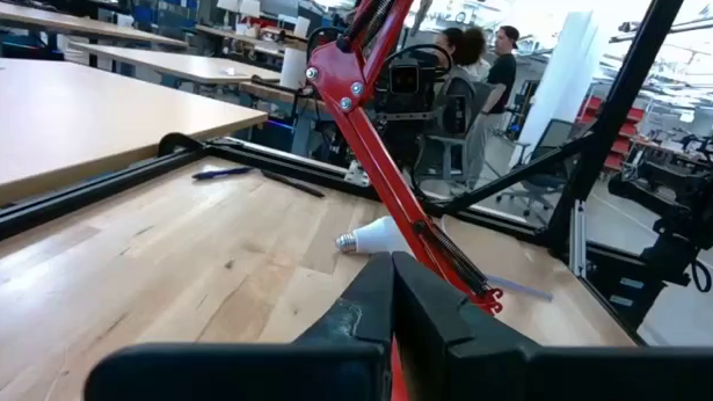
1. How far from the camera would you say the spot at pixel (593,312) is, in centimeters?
54.3
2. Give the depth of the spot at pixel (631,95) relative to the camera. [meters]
0.669
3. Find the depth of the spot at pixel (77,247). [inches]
15.3
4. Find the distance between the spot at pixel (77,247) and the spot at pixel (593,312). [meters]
0.668
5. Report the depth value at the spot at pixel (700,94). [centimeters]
395.9
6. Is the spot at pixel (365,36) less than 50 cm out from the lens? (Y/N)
Y
